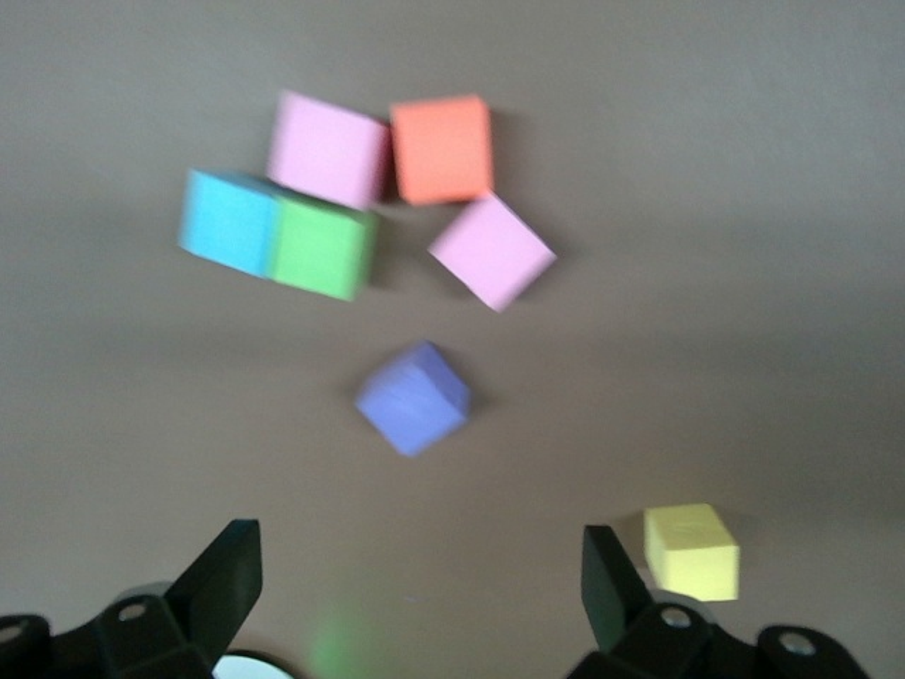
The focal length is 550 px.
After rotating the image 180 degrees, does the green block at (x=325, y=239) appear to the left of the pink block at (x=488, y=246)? No.
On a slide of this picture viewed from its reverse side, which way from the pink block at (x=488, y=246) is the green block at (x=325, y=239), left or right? Right.
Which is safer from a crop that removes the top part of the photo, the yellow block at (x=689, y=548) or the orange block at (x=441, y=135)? The yellow block.
